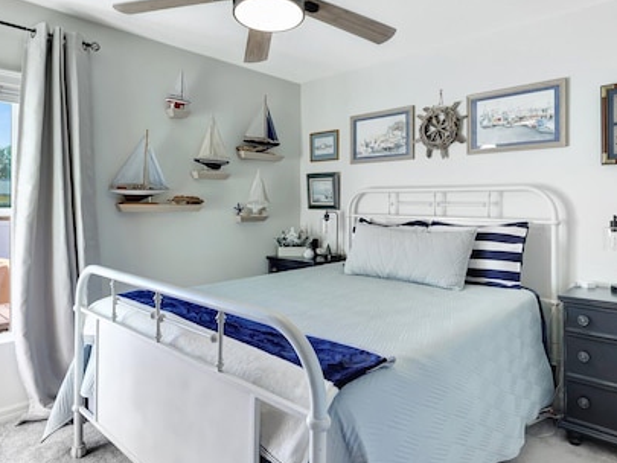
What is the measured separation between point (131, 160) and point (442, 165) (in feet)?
7.06

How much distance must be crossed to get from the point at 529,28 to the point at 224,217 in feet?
8.34

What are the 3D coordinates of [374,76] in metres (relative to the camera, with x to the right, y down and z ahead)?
(0.54, -1.27, 3.63)

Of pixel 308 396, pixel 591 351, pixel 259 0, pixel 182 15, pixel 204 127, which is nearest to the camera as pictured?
pixel 308 396

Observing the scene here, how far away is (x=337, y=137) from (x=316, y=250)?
1.00 metres

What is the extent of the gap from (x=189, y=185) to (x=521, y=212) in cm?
233

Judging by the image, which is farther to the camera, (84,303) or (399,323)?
(84,303)

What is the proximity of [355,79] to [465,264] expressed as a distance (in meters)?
1.96

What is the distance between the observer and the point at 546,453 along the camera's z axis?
2.23m

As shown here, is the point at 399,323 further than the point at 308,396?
Yes

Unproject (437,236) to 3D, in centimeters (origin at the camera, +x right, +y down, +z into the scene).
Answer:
(78, 3, 269)

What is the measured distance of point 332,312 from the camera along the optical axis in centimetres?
208

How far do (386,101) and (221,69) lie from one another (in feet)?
4.38

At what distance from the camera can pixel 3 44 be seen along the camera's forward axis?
2.54m

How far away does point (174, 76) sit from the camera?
10.7 ft

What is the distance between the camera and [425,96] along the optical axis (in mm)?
3295

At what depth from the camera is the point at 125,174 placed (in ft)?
9.77

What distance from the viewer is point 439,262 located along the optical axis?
259 cm

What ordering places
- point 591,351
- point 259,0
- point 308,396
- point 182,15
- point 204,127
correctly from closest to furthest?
1. point 308,396
2. point 259,0
3. point 591,351
4. point 182,15
5. point 204,127

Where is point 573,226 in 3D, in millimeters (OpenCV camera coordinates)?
(1573, -35, 2633)

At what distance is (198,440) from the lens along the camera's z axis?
1.48 m

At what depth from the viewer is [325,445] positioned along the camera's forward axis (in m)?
1.09

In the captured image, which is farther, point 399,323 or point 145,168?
point 145,168
